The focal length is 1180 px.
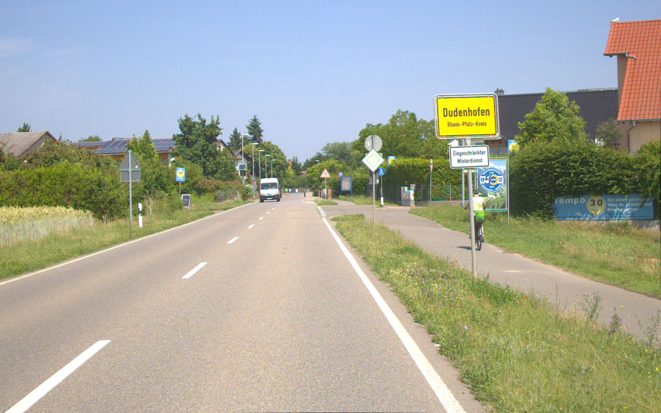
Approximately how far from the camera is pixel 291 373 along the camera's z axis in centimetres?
979

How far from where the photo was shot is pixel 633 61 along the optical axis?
196ft

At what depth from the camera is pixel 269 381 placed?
939 cm

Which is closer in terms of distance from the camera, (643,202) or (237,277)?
(237,277)

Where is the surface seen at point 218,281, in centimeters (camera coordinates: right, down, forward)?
(-180, 129, 1934)

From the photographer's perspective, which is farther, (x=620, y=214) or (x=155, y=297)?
(x=620, y=214)

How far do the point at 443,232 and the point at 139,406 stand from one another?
36273 mm

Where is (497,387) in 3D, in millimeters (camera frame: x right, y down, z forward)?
(1223, 1331, 8541)

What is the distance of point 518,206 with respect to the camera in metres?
47.9

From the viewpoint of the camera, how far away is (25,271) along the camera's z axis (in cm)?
2199

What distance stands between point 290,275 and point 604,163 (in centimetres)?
2831

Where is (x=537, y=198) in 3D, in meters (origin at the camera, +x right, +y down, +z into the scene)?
(8.66, -0.15, 48.76)

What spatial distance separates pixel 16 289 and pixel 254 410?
11.6 metres

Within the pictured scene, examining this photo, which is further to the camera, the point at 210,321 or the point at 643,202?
the point at 643,202

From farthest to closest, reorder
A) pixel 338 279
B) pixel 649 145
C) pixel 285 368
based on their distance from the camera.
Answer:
1. pixel 649 145
2. pixel 338 279
3. pixel 285 368

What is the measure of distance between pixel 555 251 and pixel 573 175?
45.9ft

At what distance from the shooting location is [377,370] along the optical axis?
33.1 feet

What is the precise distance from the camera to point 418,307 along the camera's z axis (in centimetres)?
1482

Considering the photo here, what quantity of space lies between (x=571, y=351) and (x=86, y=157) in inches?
2020

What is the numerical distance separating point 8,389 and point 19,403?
2.50ft

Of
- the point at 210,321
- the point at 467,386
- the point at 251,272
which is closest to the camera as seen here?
the point at 467,386

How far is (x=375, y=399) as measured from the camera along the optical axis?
28.3 feet

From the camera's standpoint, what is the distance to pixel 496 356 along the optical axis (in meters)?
9.65
